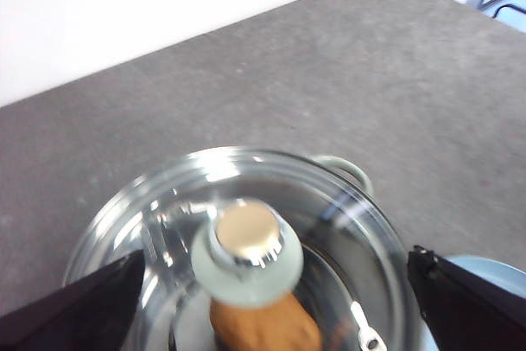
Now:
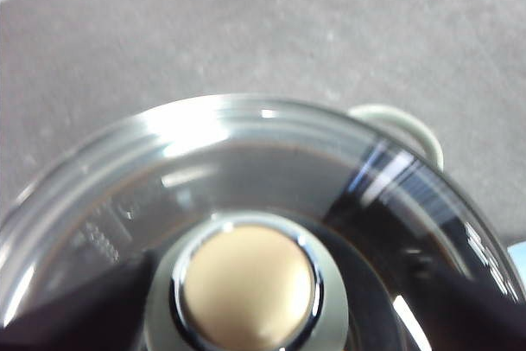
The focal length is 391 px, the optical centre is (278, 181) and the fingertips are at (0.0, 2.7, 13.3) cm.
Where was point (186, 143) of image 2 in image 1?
[208, 178]
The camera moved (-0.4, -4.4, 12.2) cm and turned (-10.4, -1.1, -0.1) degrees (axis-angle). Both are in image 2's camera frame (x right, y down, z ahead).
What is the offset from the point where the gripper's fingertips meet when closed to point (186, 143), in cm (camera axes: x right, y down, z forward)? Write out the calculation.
Match in image 1: (208, 178)
Lens distortion: small
Without the rotation = (208, 178) rotated by (10.4, 1.1, 0.1) degrees = (215, 106)
Shift in y = 106 - 143 = -37 px
Pixels from centre = 106 - 181 = -75 px
Depth = (focal length · move down - pixels from centre · move ahead) / shift = (391 · (-4.4) - (-75) · 12.2) / (-37) = (-1720.4 - (-915)) / (-37) = -805.4 / (-37) = 21.8 cm
Right of the camera = (x - centre x) · depth / focal length = (186 - 278) · 21.8 / 391 = -5.1 cm
Down from the camera = (y - centre y) · depth / focal length = (143 - 181) · 21.8 / 391 = -2.1 cm
Offset = (right, down, depth) - fingertips = (-5.1, -2.1, 21.8) - (0.0, 2.7, 13.3) = (-5.1, -4.8, 8.5) cm
If I closed now, would that point be between the fingertips? no
